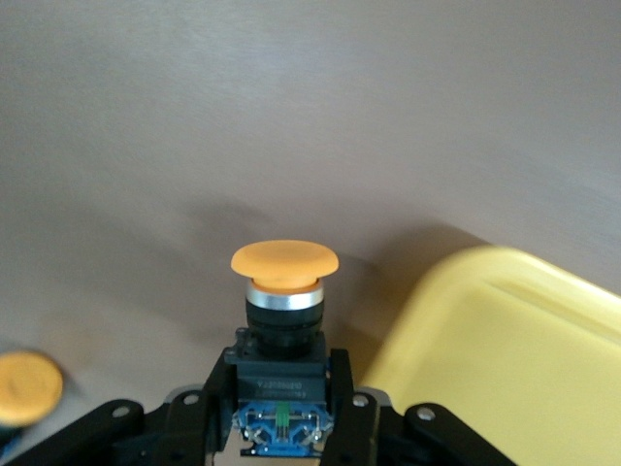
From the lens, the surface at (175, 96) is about 173 mm away.
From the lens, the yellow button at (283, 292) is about 127 mm away.
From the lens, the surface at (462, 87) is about 167 mm away.
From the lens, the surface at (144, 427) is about 110 mm away.
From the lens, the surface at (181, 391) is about 121 mm away.
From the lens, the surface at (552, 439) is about 205 mm away.
